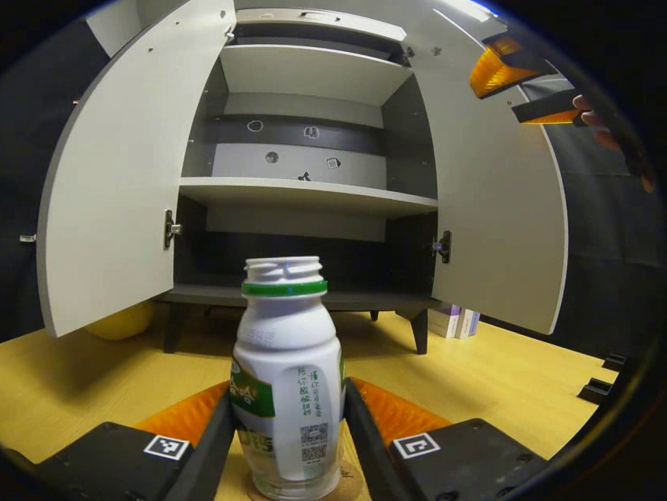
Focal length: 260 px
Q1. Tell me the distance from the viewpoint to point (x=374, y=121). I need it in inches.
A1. 28.7in

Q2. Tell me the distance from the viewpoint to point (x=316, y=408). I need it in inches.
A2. 3.6in

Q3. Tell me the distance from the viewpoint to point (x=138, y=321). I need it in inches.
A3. 14.8in

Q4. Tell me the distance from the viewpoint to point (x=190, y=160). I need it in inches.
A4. 16.2in

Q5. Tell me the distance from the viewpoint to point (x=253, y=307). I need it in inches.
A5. 4.0in

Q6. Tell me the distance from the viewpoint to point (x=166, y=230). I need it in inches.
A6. 12.7in

